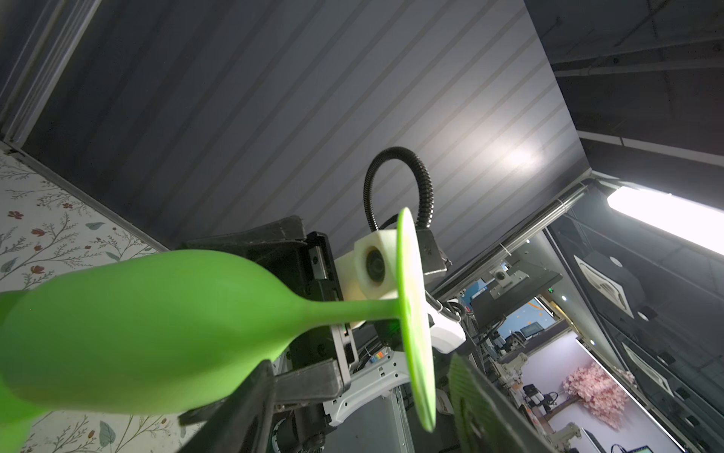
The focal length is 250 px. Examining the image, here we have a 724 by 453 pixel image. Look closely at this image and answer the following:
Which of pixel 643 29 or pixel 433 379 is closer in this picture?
pixel 433 379

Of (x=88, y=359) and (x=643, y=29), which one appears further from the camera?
(x=643, y=29)

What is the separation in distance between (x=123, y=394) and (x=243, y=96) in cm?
57.7

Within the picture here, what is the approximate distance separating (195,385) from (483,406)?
102mm

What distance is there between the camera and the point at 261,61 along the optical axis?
0.520 metres

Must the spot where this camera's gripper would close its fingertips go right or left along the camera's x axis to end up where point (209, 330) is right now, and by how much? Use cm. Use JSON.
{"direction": "left", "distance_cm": 5.7}

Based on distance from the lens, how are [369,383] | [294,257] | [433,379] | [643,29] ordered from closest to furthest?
[433,379], [294,257], [369,383], [643,29]

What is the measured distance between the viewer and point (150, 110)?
0.537 meters

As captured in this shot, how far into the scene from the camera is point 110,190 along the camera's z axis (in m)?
0.596

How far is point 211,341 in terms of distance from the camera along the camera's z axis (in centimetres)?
9.4

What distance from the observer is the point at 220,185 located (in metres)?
0.614

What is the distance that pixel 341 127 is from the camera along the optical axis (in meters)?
0.587

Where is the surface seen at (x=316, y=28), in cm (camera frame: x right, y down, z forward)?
(-9.1, -37.1, 50.8)

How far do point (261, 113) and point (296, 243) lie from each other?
19.17 inches

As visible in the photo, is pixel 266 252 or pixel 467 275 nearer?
pixel 266 252

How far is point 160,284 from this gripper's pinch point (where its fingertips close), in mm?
82

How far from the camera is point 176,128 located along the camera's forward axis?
0.555 m

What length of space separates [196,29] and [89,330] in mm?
605

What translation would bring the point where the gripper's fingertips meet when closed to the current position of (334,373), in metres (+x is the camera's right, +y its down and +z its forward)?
(-0.017, 0.034, 0.060)

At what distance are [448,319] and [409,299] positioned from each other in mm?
388

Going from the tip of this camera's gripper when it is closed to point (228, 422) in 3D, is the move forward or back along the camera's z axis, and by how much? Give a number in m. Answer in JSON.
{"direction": "back", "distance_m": 0.030}

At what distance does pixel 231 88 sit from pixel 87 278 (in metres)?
0.553

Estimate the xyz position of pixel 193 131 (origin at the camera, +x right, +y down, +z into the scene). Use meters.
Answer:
(-0.374, -0.197, 0.561)

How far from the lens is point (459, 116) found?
601mm

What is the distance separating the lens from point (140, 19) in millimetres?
476

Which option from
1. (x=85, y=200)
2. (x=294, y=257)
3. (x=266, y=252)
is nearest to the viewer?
(x=266, y=252)

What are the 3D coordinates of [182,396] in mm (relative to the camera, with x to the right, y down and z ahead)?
(-69, 61, 97)
